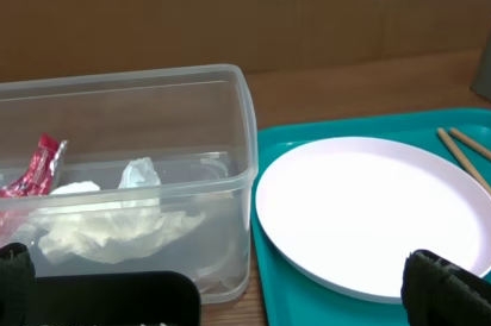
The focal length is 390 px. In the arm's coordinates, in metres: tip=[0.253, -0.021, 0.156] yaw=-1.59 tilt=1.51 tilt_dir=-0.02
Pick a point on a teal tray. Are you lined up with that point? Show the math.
Teal tray: pixel (312, 313)
Going straight down, the gripper lands: below the image
Offset right in the image ≈ 0.053 m
Offset up in the image ≈ 0.097 m
Image right, in the arm's axes = (cos(yaw), sin(yaw)) = (cos(-1.59), sin(-1.59)) = (-0.019, -1.000)
Image up, in the arm's axes = (-sin(yaw), cos(yaw)) = (1.000, -0.019)
Move = offset right · image right + offset up · image up = 0.053 · (-0.019, -1.000) + 0.097 · (1.000, -0.019) = (0.096, -0.055) m
Target = tip + move = (0.253, -0.021) + (0.096, -0.055) = (0.349, -0.076) m
Length of the move = √(0.096² + (-0.055)²) = 0.111 m
Lined up (within 0.02 m)? 0.111 ≥ 0.02, so no
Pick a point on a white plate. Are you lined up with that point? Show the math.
White plate: pixel (366, 200)
Going straight down, the gripper lands: below the image
Offset right in the image ≈ 0.120 m
Offset up in the image ≈ 0.197 m
Image right, in the arm's axes = (cos(yaw), sin(yaw)) = (cos(-1.59), sin(-1.59)) = (-0.019, -1.000)
Image up, in the arm's axes = (-sin(yaw), cos(yaw)) = (1.000, -0.019)
Move = offset right · image right + offset up · image up = 0.120 · (-0.019, -1.000) + 0.197 · (1.000, -0.019) = (0.195, -0.124) m
Target = tip + move = (0.253, -0.021) + (0.195, -0.124) = (0.448, -0.145) m
Length of the move = √(0.195² + (-0.124)²) = 0.231 m
Lined up (within 0.02 m)? 0.231 ≥ 0.02, so no
